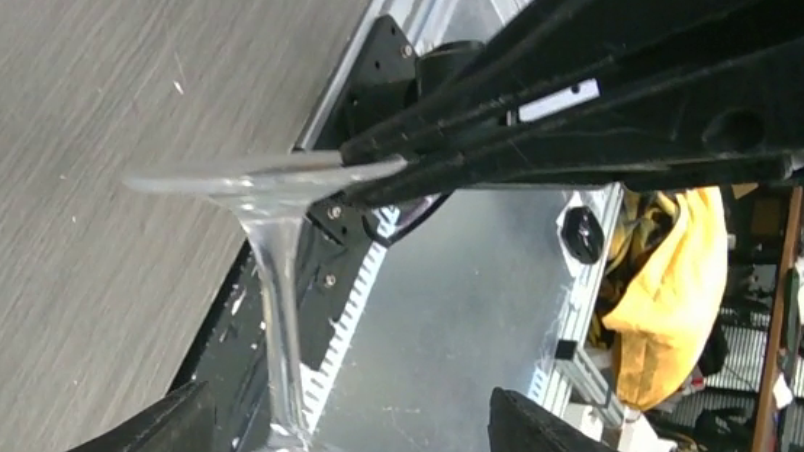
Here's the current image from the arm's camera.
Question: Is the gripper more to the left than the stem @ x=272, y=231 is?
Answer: no

